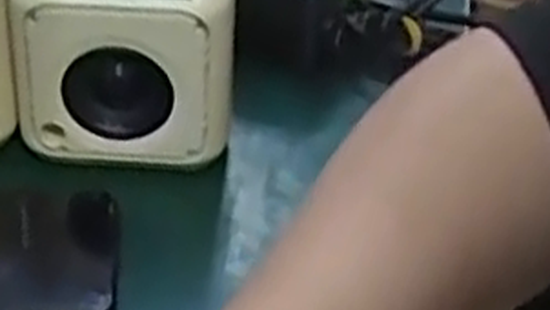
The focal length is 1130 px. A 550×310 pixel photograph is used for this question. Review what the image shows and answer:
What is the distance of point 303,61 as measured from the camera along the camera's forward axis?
1.794 feet

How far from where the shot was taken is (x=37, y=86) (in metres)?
0.46

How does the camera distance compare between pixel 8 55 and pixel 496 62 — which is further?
pixel 8 55

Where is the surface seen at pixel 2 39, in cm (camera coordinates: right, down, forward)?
(-11.0, -4.7, 44.8)

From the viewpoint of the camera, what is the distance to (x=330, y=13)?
53.6 centimetres

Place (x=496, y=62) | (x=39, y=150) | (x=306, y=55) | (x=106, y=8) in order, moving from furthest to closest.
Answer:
1. (x=306, y=55)
2. (x=39, y=150)
3. (x=106, y=8)
4. (x=496, y=62)

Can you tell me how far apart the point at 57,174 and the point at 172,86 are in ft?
0.23

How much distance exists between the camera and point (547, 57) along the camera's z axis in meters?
0.34

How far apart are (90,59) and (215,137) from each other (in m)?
0.06

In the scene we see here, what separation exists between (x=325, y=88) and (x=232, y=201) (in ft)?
0.34

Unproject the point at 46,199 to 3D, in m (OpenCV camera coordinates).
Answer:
(-0.099, 0.020, 0.488)

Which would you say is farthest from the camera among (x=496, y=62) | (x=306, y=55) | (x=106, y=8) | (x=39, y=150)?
(x=306, y=55)

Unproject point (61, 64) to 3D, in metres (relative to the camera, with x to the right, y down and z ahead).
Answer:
(-0.087, -0.037, 0.453)

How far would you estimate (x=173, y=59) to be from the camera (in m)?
0.45

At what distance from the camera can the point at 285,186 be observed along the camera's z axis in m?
0.48

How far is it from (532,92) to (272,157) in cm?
19.0

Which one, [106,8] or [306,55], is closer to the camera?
[106,8]

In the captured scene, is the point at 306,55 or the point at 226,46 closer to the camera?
the point at 226,46

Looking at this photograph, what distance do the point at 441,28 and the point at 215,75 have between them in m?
0.15

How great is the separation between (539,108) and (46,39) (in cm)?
20.7

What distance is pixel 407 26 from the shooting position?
20.24 inches

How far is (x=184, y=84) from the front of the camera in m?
0.45

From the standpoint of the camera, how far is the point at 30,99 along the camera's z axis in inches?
18.24
